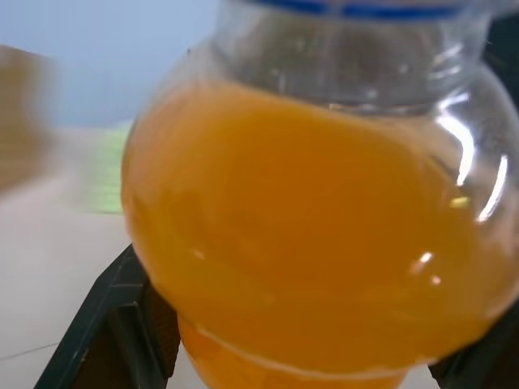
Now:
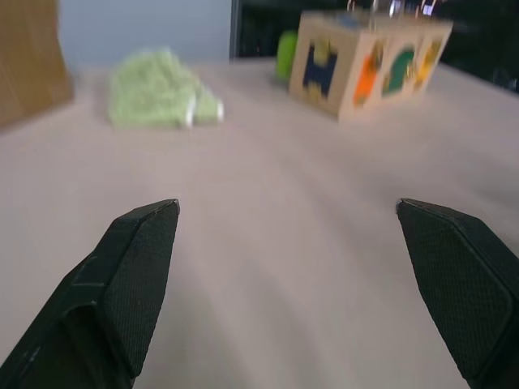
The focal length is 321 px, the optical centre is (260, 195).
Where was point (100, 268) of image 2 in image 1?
on the gripper
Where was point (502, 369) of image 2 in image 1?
on the gripper
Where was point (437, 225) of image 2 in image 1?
on the gripper
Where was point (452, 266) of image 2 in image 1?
on the gripper
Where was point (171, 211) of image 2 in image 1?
on the gripper
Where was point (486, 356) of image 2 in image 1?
on the gripper
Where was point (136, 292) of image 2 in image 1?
on the gripper
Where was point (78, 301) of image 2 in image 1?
on the gripper
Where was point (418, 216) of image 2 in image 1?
on the gripper
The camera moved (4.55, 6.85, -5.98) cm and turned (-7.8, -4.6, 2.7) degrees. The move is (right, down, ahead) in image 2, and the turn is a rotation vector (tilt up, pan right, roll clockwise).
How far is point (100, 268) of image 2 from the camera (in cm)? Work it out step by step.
In image 1: it moves with the camera, so can't triangulate
Estimated depth ≈ 6.2 cm
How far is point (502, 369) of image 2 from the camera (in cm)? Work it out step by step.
In image 1: it moves with the camera, so can't triangulate
Estimated depth ≈ 6.1 cm
